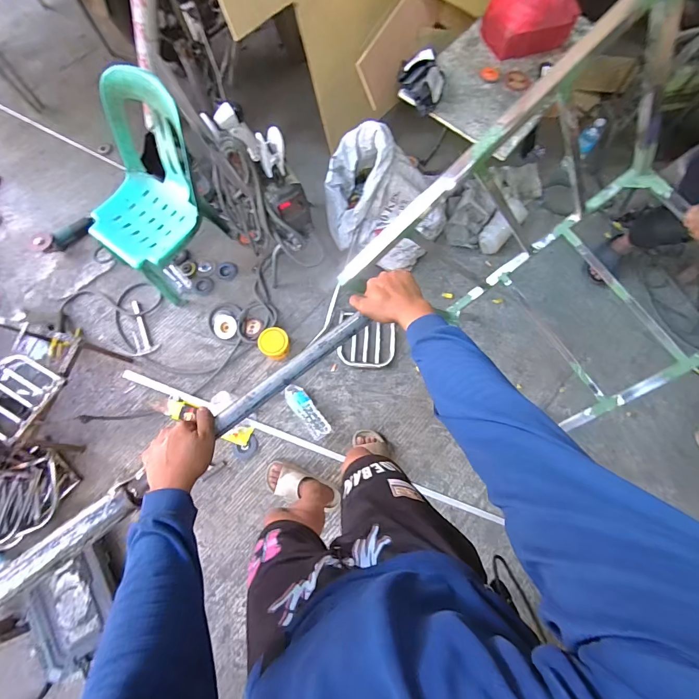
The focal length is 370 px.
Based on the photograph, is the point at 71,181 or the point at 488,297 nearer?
the point at 488,297

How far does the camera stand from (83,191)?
6.032 ft

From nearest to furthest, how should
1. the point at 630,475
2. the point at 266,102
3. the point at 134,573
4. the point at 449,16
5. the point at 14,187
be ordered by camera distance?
the point at 134,573, the point at 630,475, the point at 449,16, the point at 14,187, the point at 266,102

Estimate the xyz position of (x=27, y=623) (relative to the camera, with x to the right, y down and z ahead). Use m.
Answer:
(-1.019, 0.865, 1.159)

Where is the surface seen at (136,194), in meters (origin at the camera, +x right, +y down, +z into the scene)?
(-0.862, -0.628, 1.481)

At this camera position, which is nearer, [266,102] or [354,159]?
[354,159]

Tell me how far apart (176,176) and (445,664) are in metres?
1.637

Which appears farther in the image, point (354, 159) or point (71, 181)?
point (71, 181)

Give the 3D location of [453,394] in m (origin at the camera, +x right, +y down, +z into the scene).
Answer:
(0.125, 0.054, 0.440)

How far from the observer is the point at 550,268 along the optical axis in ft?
5.334

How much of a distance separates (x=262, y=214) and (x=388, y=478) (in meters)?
1.020

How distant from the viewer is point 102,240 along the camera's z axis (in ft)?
4.651

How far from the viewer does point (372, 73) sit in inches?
54.01

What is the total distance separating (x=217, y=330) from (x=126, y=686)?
1.359 meters

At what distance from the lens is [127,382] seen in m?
1.517

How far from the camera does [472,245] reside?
1.659 meters

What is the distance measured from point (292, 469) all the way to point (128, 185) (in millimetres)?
1291

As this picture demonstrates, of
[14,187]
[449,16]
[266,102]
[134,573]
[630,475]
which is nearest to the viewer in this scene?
[134,573]

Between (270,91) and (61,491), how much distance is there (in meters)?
2.293

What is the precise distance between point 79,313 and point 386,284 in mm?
1612

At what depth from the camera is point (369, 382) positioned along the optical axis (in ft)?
4.957

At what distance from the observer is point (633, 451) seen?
140.3 centimetres

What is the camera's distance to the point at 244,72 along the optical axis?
81.82 inches
